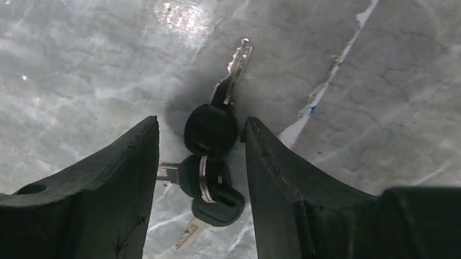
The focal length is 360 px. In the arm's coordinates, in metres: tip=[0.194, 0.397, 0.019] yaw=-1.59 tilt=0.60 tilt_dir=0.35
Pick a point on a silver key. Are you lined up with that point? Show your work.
Silver key: pixel (196, 226)
Where the gripper would land, going straight down: (201, 124)
Gap right in the image ~ -0.005 m
Gap up in the image ~ -0.059 m
Image right, in the arm's axes = (cos(yaw), sin(yaw)) = (cos(-1.59), sin(-1.59)) = (-0.019, -1.000)
Image up, in the arm's axes = (-sin(yaw), cos(yaw)) = (1.000, -0.019)
Move = gap right * image right + gap up * image up = -0.005 * (-0.019, -1.000) + (-0.059) * (1.000, -0.019) = (-0.059, 0.006) m
Goal = tip + move = (0.194, 0.397) + (-0.059, 0.006) = (0.135, 0.403) m
Length of the move = sqrt((-0.059)**2 + 0.006**2) = 0.059 m
Lined up (within 0.02 m)? 0.059 >= 0.02, so no
